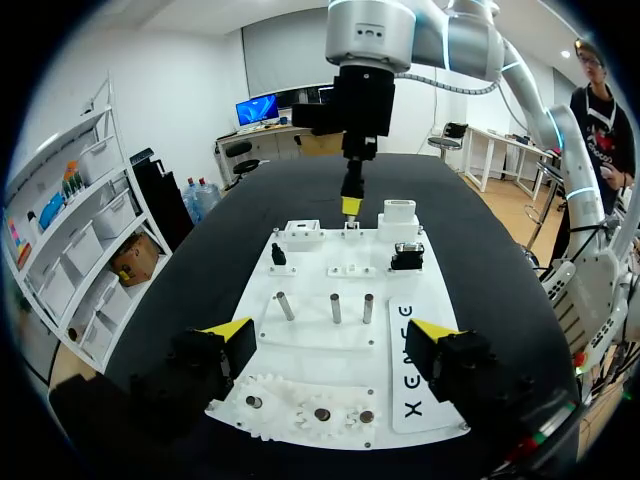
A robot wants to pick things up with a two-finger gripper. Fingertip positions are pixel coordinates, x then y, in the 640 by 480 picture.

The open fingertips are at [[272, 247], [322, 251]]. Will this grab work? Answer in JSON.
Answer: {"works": false, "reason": "misses"}

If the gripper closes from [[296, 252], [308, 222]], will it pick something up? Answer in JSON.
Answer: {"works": true}

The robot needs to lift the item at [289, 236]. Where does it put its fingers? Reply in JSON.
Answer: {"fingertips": [[277, 241], [328, 234]]}

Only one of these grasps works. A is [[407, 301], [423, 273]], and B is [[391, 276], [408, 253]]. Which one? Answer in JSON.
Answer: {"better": "B", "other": "finger_hits_object"}

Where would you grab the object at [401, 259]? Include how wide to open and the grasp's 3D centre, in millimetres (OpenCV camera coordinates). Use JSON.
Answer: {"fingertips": [[371, 265], [436, 261]], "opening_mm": 86, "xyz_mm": [94, 23, 248]}

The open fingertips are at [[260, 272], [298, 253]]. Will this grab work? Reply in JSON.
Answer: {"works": true}

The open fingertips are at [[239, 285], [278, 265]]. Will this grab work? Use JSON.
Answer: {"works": false, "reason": "finger_hits_object"}

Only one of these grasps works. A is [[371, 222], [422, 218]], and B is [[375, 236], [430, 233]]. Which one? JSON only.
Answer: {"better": "A", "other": "misses"}

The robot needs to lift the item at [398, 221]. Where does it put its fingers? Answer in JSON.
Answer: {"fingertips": [[373, 222], [421, 220]]}

